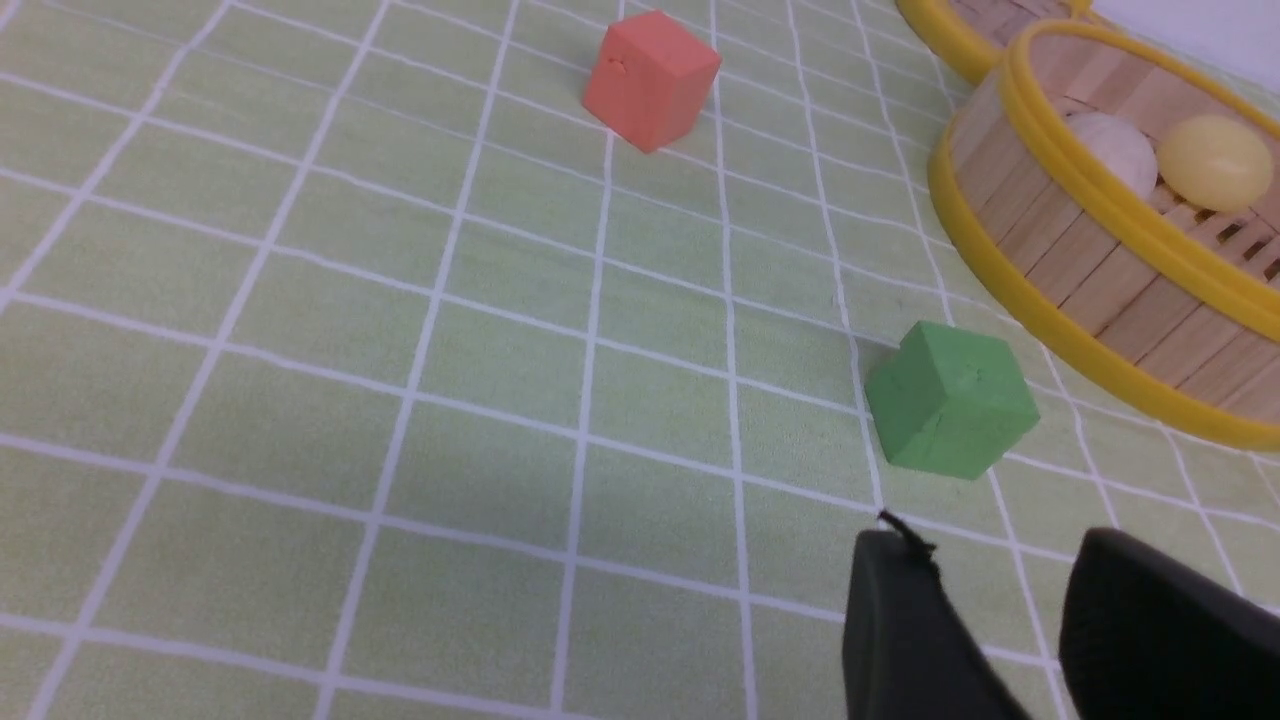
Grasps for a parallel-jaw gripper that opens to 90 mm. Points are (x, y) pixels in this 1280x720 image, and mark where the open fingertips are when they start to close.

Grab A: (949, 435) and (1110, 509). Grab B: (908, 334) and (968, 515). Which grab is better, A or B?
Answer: B

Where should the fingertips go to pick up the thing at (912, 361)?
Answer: [[821, 380], [1043, 465]]

